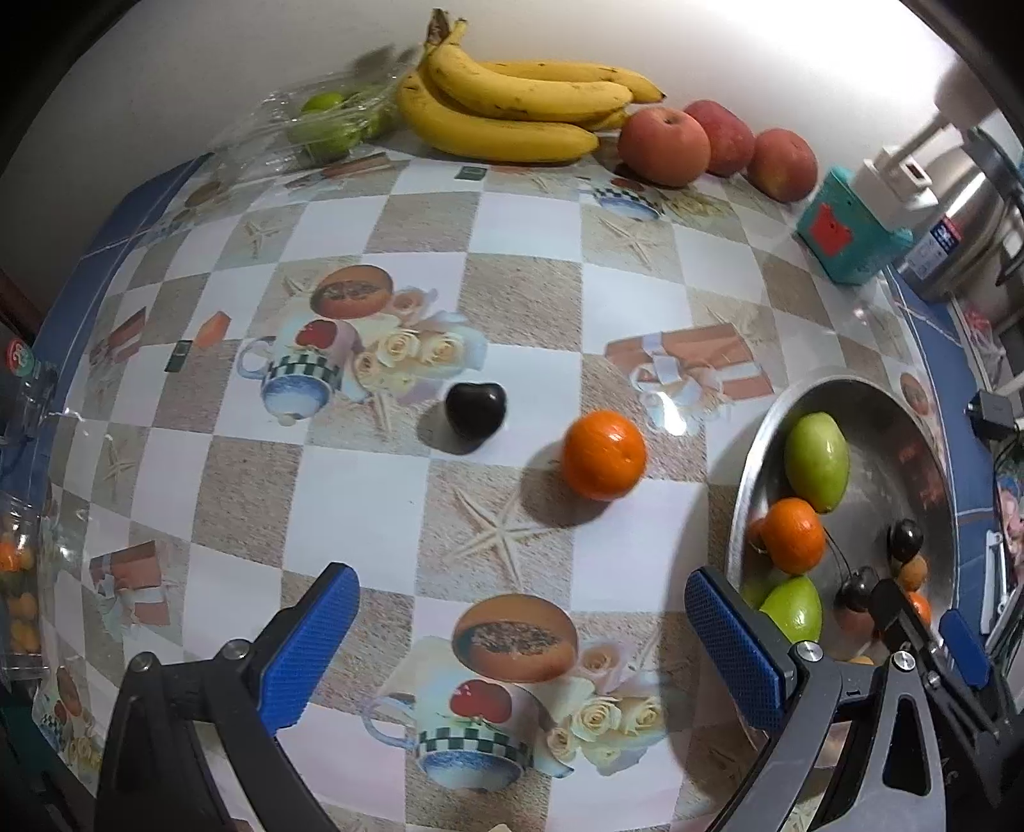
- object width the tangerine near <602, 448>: 3.4 cm
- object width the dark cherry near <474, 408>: 2.6 cm
